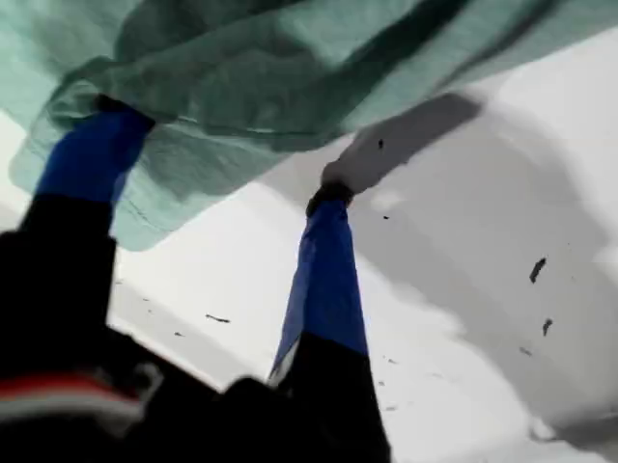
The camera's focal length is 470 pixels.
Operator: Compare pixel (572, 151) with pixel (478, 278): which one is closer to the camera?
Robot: pixel (572, 151)
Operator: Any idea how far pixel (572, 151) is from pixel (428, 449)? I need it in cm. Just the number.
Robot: 18.5
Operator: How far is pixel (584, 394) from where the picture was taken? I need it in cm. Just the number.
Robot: 16.7
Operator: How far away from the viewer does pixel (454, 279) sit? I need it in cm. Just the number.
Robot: 13.5
